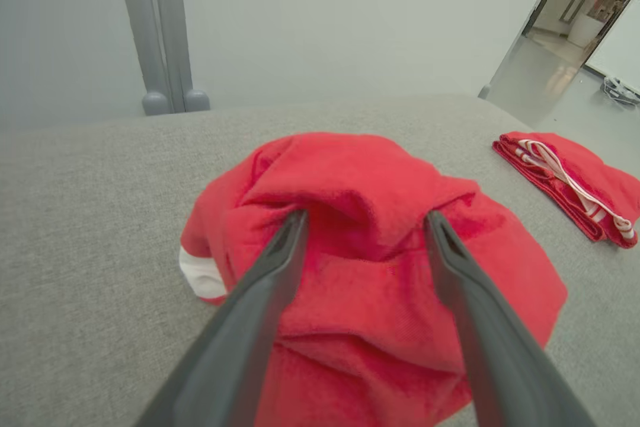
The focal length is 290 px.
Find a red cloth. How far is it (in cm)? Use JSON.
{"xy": [603, 197], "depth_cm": 32.9}
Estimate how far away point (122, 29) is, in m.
0.415
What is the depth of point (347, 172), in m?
0.093
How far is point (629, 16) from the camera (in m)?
2.777
